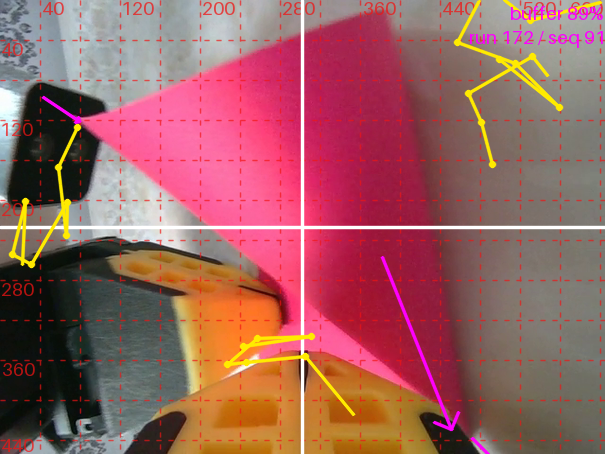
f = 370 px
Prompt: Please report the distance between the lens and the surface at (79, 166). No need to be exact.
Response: approx. 6 inches

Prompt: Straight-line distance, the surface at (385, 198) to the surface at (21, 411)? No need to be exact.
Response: approx. 5 inches

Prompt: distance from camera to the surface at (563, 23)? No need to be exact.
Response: approx. 2 inches

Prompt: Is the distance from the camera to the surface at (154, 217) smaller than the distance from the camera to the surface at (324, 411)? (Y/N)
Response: N

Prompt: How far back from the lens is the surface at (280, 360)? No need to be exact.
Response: approx. 3 inches

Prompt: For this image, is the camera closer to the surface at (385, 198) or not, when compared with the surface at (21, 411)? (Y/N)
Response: Y

